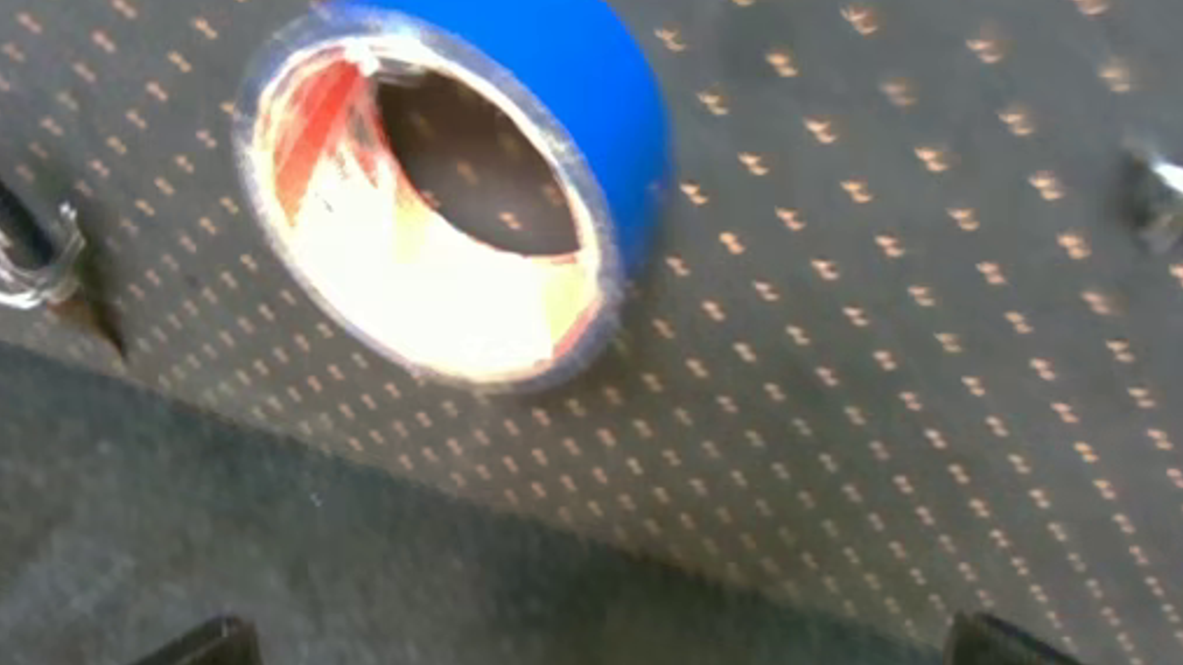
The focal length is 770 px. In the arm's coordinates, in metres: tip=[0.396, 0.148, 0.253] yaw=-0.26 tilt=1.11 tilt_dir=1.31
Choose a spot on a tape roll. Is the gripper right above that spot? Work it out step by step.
Tape roll: pixel (484, 313)
Spot straight below the gripper: below the picture
Offset right in the picture ≈ -0.040 m
Offset up in the picture ≈ 0.130 m
Picture right, in the arm's axes = (cos(yaw), sin(yaw)) = (cos(-0.26), sin(-0.26)) = (0.966, -0.257)
Picture up, in the arm's axes = (-sin(yaw), cos(yaw)) = (0.257, 0.966)
Move = offset right * picture right + offset up * picture up = -0.040 * (0.966, -0.257) + 0.130 * (0.257, 0.966) = (-0.005, 0.136) m
Goal = tip + move = (0.396, 0.148) + (-0.005, 0.136) = (0.391, 0.284) m
Distance to move = sqrt((-0.005)^2 + 0.136^2) = 0.136 m
Lined up (within 0.02 m)? 0.136 >= 0.02, so no
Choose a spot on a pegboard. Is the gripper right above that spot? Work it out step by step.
Pegboard: pixel (936, 409)
Spot straight below the gripper: below the picture
Offset right in the picture ≈ 0.108 m
Offset up in the picture ≈ 0.109 m
Picture right, in the arm's axes = (cos(yaw), sin(yaw)) = (cos(-0.26), sin(-0.26)) = (0.966, -0.257)
Picture up, in the arm's axes = (-sin(yaw), cos(yaw)) = (0.257, 0.966)
Move = offset right * picture right + offset up * picture up = 0.108 * (0.966, -0.257) + 0.109 * (0.257, 0.966) = (0.132, 0.078) m
Goal = tip + move = (0.396, 0.148) + (0.132, 0.078) = (0.528, 0.226) m
Distance to move = sqrt(0.132^2 + 0.078^2) = 0.153 m
Lined up (within 0.02 m)? 0.153 >= 0.02, so no
